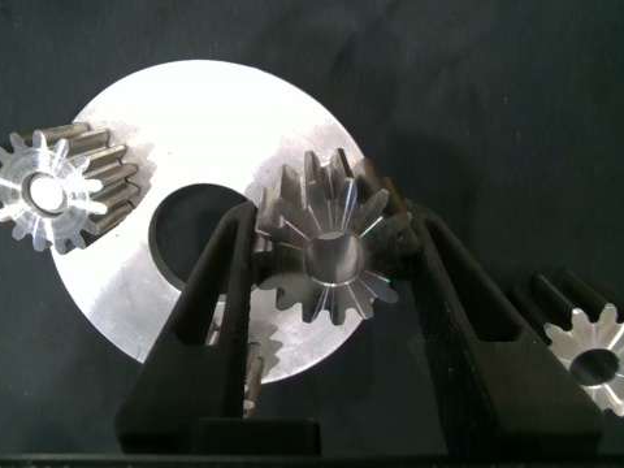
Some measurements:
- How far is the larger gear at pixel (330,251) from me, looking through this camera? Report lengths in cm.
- 10.3 centimeters.
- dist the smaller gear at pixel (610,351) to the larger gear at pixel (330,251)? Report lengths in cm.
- 11.5 centimeters.
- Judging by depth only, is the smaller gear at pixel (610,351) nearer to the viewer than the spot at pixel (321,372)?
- Yes.
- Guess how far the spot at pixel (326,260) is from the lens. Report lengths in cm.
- 10.3 centimeters.
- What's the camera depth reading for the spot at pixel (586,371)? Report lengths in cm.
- 15.6 centimeters.
